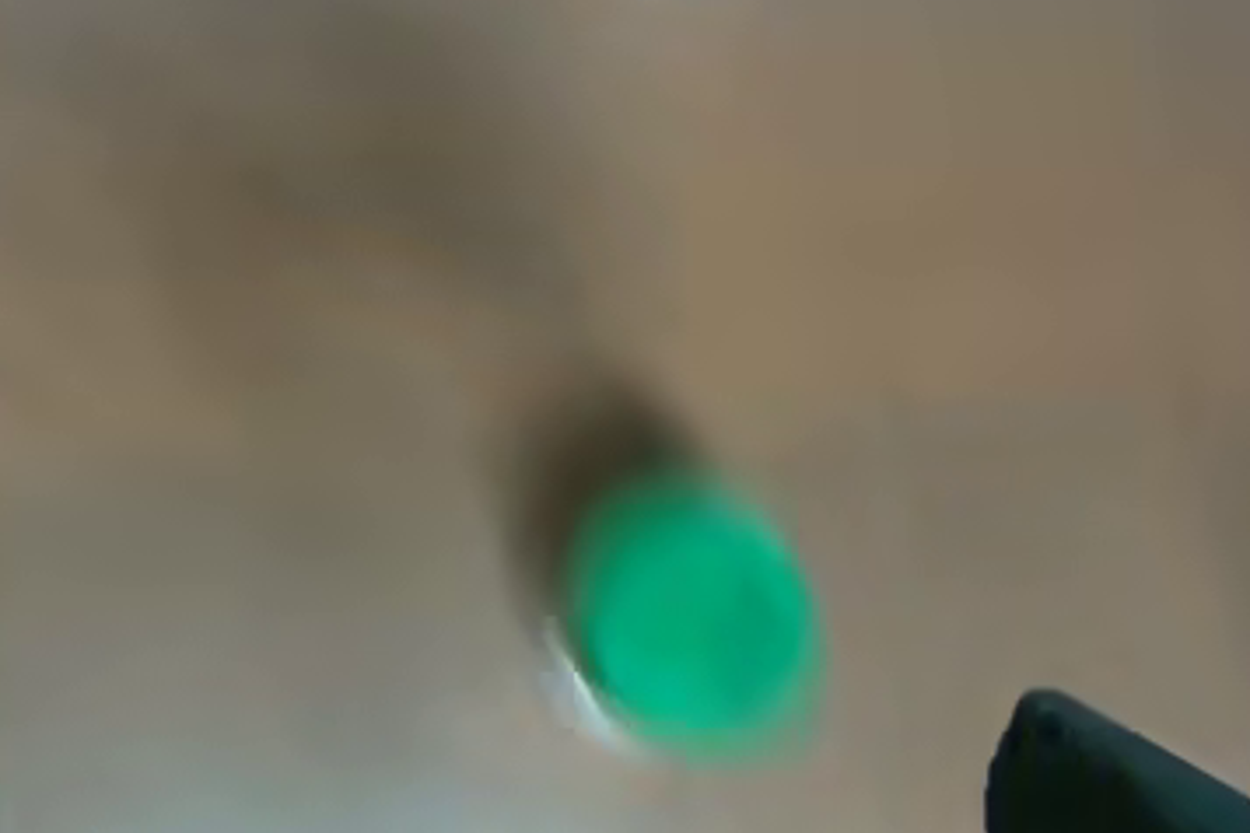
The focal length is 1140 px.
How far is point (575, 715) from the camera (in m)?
0.393
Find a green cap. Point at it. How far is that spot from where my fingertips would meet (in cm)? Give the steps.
Where the fingertips would meet: pixel (457, 754), depth ~ 9.5 cm
Green cap: pixel (691, 628), depth ~ 32.4 cm
Ahead = object depth - fingertip depth = 32.4 - 9.5 = 22.9 cm
Right of the fingertips ~ 6.4 cm
Down from the fingertips ~ 4.5 cm
Distance = sqrt(ahead**2 + right**2 + down**2) = sqrt(22.9**2 + 6.4**2 + 4.5**2) = 24.2 cm
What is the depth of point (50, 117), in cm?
43.0
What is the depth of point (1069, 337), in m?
0.472
